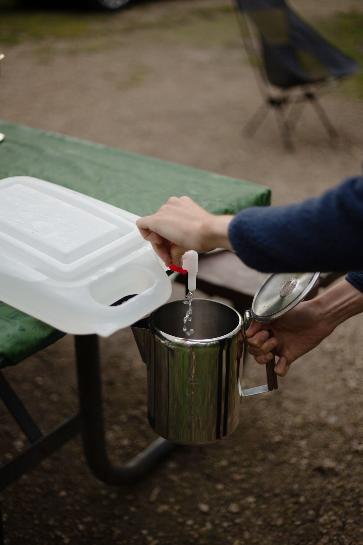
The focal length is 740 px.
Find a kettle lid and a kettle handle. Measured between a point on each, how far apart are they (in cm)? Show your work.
Kettle lid: at (281, 294), depth: about 100.8 cm
Kettle handle: at (269, 366), depth: about 108.0 cm
Gap across the image: about 10.7 cm
Depth gap = 108.0 - 100.8 = 7.2 cm
Total distance = sqrt(gap across the image^2 + depth gap^2) = sqrt(10.7^2 + 7.2^2) = 12.9 cm
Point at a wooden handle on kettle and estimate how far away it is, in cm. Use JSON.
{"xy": [271, 370], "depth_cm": 106.9}
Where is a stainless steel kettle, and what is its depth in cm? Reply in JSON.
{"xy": [201, 364], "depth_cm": 95.2}
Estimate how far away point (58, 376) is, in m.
1.595
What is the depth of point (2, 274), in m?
0.916
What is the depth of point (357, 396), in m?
1.556
